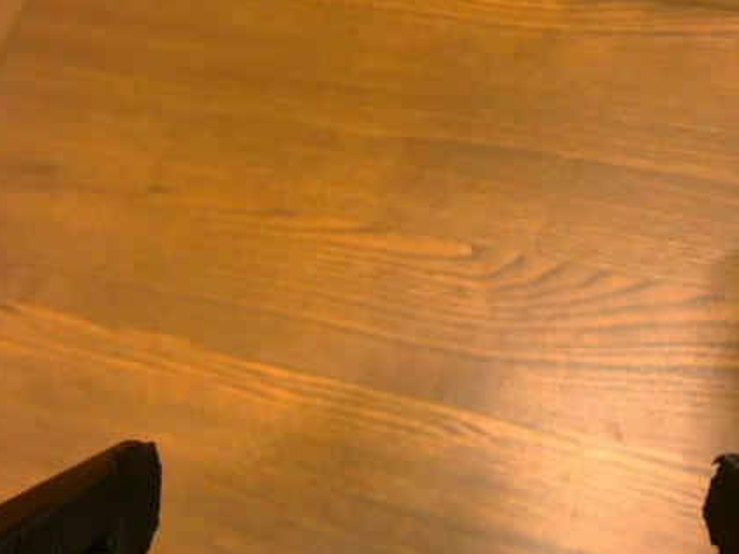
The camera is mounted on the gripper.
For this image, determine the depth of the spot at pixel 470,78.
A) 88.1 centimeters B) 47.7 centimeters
B
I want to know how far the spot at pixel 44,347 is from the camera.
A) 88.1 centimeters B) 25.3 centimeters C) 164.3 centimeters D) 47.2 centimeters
D
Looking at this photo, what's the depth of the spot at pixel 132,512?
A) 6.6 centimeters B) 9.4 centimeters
B
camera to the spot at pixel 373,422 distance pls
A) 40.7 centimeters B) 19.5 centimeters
A
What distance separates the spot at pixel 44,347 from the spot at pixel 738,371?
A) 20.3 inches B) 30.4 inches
A
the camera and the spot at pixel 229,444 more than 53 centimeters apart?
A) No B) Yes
A
